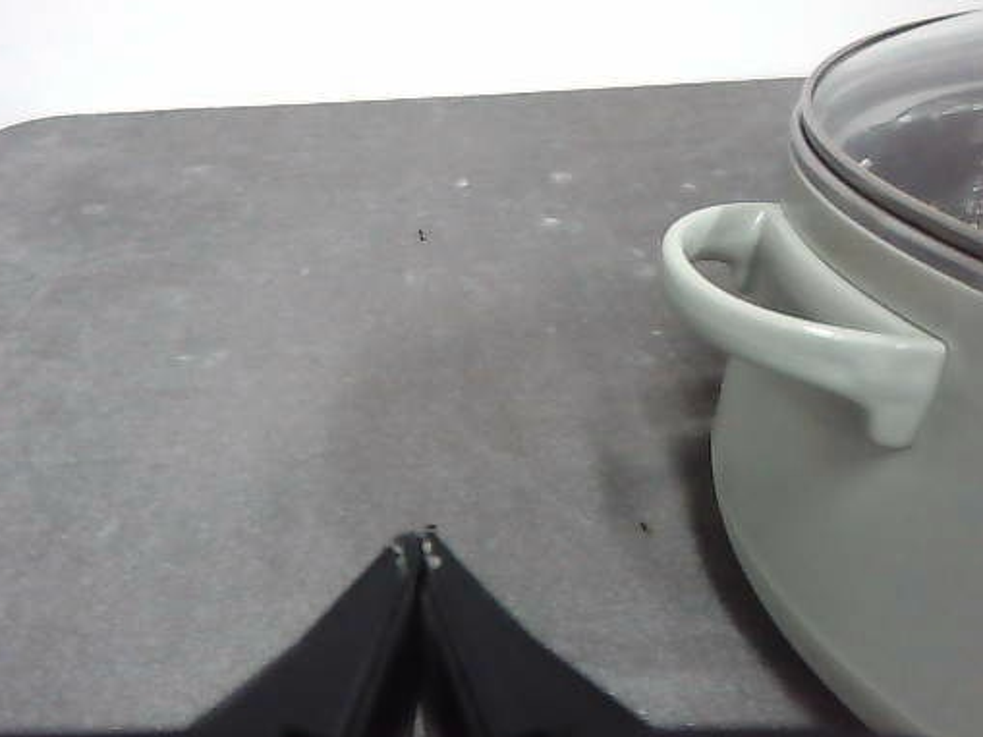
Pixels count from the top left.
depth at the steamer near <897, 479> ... 183 millimeters
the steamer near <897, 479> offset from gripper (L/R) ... right 100 millimeters
